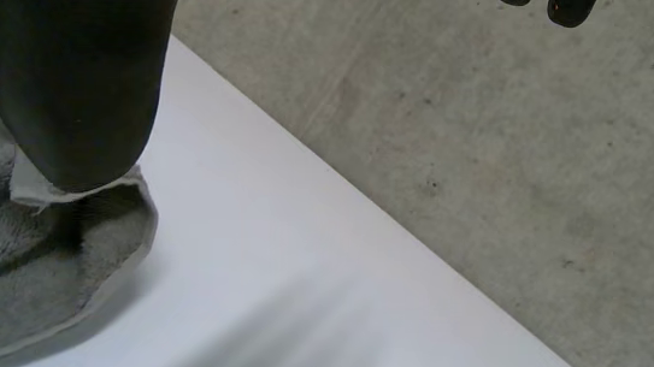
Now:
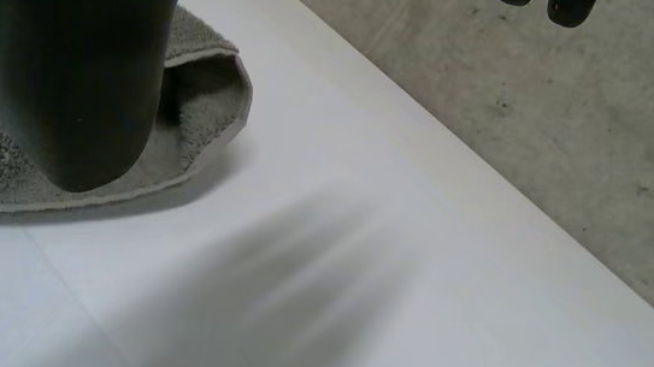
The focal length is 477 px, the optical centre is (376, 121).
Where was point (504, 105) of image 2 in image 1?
[434, 184]
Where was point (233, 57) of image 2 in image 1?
[136, 186]
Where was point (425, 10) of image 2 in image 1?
[355, 94]
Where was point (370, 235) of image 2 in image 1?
[288, 346]
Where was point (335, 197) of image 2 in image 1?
[253, 307]
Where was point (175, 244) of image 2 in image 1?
out of view
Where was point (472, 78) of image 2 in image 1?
[402, 159]
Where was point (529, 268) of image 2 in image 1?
[459, 357]
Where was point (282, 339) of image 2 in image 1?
out of view
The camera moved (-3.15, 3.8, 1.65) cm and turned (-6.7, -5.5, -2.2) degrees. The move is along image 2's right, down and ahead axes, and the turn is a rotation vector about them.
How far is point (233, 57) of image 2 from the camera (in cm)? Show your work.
Match in image 1: (136, 186)
Lens distortion: small
With the camera's turn undone = (136, 186) rotated by (6.7, 5.5, 2.2) degrees = (191, 120)
Parallax in y = 120 − 57 = 63 px
Pixels from centre = 120 − 121 = -1 px
Depth = (focal length × move down − pixels from centre × move ahead) ÷ parallax = (477 × 3.8 − (-1) × 1.65) ÷ 63 = (1812.6 − (-1.65)) ÷ 63 = 1814.25 ÷ 63 = 28.8 cm
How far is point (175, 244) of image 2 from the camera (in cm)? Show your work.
Match in image 1: out of view, so can't triangulate
Depth by eye ≈ 24.9 cm
